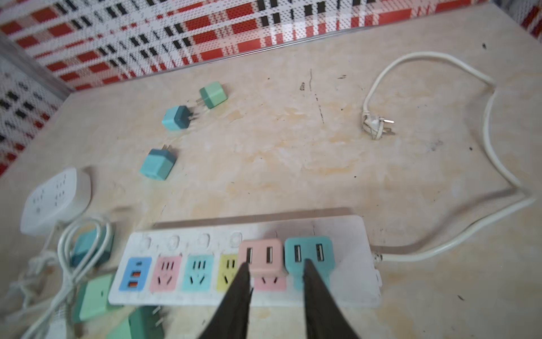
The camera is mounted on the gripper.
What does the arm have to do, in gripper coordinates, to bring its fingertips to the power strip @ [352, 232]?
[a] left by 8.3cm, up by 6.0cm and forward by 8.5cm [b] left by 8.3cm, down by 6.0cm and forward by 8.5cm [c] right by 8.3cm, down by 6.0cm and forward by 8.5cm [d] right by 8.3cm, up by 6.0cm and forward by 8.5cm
c
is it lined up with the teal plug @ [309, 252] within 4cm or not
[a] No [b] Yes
a
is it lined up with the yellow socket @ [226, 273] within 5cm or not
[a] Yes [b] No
b
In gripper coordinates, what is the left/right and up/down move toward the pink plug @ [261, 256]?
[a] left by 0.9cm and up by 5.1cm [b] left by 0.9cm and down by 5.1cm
b
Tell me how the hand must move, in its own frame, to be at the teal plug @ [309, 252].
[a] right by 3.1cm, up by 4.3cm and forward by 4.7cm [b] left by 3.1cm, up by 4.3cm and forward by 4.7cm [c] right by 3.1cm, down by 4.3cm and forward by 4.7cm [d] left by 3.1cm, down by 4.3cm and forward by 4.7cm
c
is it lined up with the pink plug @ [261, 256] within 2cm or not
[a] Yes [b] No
b
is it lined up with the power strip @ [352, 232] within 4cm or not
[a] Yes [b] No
b
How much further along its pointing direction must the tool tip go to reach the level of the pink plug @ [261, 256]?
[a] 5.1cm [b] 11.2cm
a
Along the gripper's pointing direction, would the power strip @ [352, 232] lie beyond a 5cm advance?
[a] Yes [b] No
a
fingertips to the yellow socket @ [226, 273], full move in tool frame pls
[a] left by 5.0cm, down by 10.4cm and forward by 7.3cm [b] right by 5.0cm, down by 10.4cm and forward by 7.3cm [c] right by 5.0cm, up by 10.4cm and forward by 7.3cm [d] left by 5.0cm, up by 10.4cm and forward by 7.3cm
a
